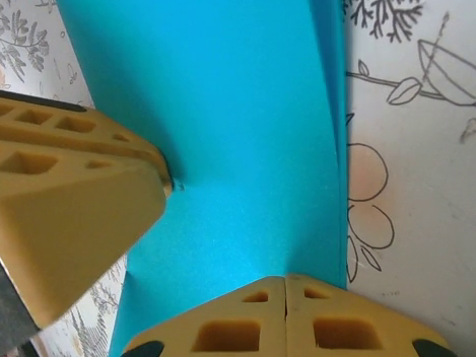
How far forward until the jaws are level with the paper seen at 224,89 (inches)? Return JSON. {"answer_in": 0.5}
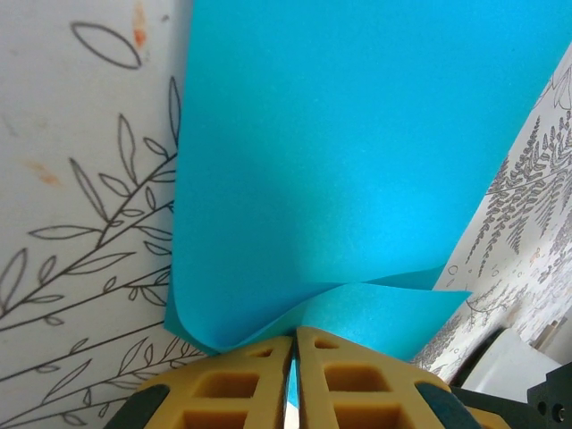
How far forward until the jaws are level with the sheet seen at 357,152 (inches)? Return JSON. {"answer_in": 0.2}
